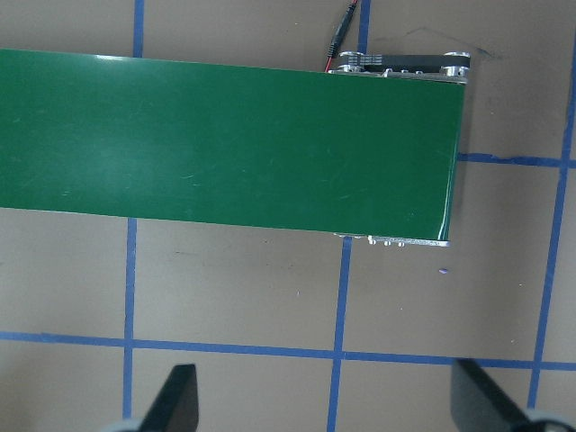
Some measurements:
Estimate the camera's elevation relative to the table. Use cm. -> The camera is at 46.8 centimeters.
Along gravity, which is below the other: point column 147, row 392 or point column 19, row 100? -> Point column 147, row 392 is lower.
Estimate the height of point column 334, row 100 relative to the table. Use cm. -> Its height is 6.9 centimeters.
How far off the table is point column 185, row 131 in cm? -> Its height is 6.9 centimeters.
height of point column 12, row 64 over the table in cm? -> Its height is 7.0 centimeters.
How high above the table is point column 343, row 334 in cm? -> It's 0.0 centimeters up.
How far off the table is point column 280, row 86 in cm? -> Its height is 6.8 centimeters.
